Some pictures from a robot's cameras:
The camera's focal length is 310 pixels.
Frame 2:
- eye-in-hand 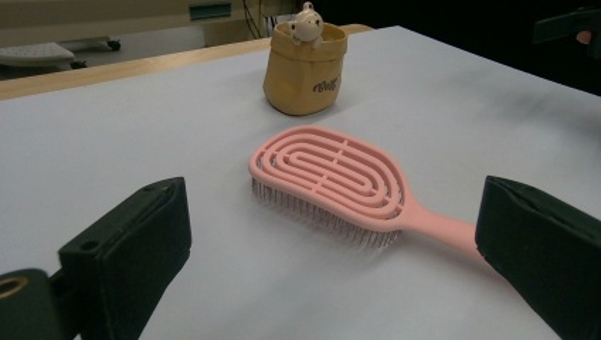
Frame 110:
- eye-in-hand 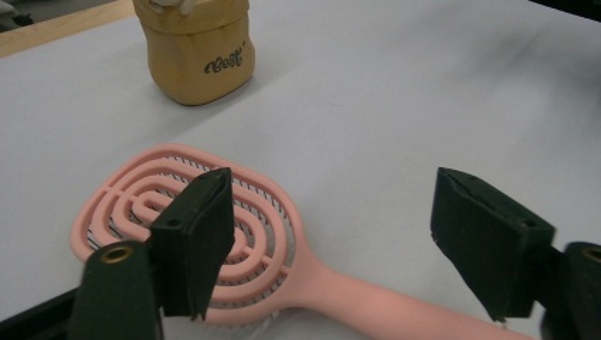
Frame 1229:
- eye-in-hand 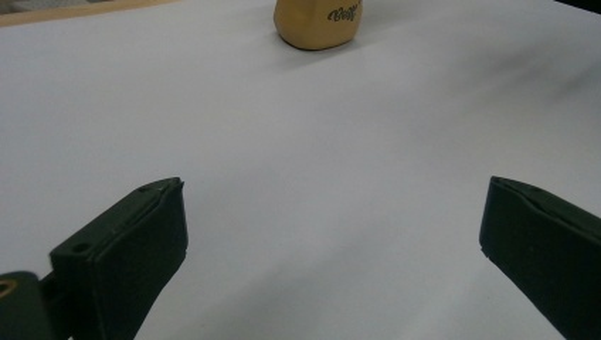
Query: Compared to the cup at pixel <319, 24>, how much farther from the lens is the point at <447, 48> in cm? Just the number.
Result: 5
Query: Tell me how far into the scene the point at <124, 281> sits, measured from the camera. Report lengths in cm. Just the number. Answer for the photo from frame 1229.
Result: 6
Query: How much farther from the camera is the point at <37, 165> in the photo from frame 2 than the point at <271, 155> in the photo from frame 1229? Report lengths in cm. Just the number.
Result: 4
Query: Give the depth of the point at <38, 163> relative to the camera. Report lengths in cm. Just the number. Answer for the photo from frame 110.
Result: 21
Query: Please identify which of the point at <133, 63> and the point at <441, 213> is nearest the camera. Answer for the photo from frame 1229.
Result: point at <441, 213>
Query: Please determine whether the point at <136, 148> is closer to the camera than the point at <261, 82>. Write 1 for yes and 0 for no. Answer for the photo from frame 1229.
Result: 1
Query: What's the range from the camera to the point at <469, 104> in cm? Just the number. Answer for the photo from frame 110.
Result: 27
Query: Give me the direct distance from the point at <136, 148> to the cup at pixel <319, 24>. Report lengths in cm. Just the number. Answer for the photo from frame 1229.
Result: 18
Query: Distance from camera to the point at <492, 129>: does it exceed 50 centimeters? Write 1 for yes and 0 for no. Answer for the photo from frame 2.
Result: 0
